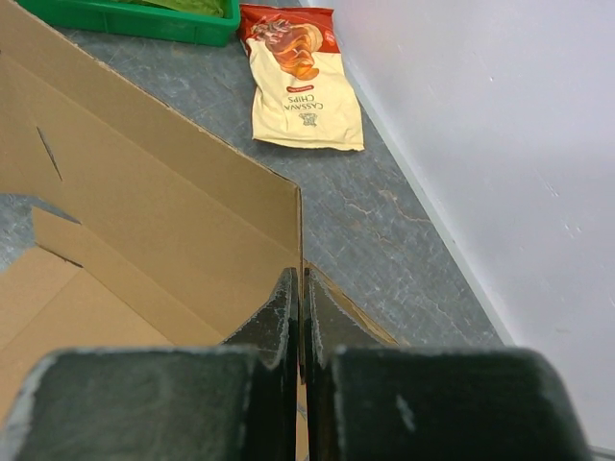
Give me the range from the camera to pixel (137, 316). Use inches. ~16.8 in
Guess how far pixel (507, 157) is from the lens. Use inches. ~20.9 in
What is the distance between the camera and pixel (187, 84) in inches? ~22.4 in
Could you tell me how far apart pixel (446, 28) and pixel (507, 157) really are in inches? ~8.0 in
From where this photo was taken, how far away is pixel (446, 28) in inches? ~20.8 in
what depth is pixel (469, 279) at
Use inches. ~25.1 in
